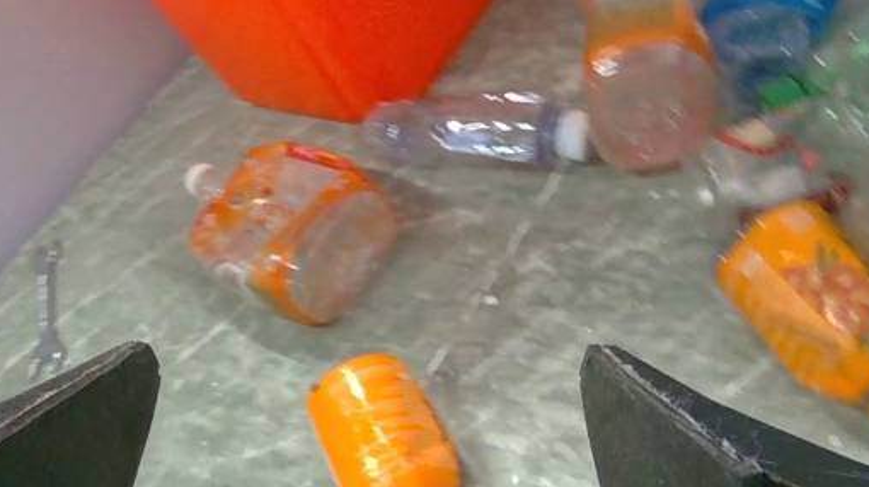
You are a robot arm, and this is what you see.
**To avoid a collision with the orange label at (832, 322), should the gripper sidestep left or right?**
left

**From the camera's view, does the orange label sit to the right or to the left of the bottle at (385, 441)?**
right

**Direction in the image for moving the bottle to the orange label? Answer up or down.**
up

